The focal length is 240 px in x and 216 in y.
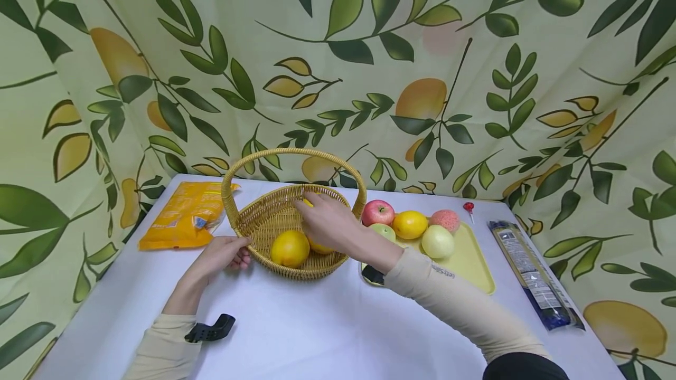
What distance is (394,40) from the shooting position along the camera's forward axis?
0.42 meters

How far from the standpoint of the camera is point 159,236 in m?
0.51

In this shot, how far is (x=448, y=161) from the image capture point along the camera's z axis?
0.66 meters

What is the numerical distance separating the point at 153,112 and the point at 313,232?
0.50 m

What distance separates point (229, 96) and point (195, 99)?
88 millimetres

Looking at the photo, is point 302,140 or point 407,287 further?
point 302,140

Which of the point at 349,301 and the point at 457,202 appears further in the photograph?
the point at 457,202

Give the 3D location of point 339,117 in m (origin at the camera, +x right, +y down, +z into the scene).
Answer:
(0.008, -0.182, 0.551)

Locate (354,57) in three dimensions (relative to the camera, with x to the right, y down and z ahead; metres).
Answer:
(0.032, -0.269, 0.447)

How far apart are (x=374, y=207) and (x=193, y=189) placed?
0.45 meters

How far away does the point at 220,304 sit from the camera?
18.16 inches

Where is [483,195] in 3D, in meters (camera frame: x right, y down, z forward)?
(0.454, 0.017, 0.752)

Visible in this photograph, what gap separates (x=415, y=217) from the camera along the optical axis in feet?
1.94

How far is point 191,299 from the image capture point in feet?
1.23

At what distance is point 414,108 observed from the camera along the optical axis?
1.729 ft

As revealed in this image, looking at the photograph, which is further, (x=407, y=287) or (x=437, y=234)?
(x=437, y=234)

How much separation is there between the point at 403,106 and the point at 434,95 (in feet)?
0.22

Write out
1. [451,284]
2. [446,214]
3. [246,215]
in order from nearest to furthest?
1. [451,284]
2. [246,215]
3. [446,214]

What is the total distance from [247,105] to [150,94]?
208 millimetres

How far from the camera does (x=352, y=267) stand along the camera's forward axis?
54.3 cm

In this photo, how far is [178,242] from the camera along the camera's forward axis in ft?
1.66

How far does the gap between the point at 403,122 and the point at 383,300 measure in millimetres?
429

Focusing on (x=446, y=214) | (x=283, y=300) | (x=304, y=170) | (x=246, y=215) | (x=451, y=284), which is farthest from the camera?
(x=304, y=170)
